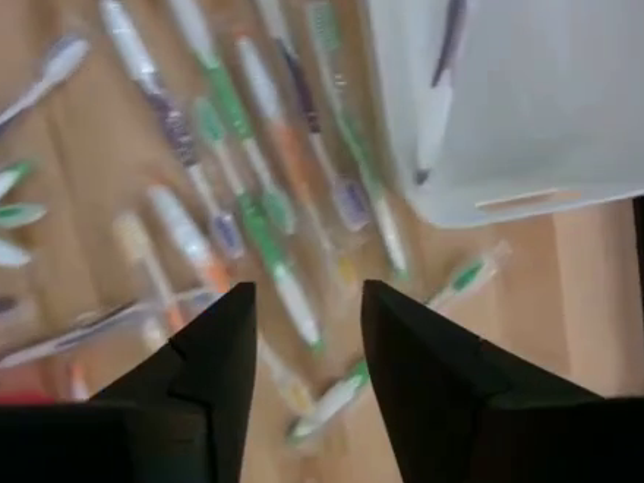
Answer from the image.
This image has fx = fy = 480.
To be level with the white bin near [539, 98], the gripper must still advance 20 centimeters.
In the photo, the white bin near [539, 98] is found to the right of the gripper.
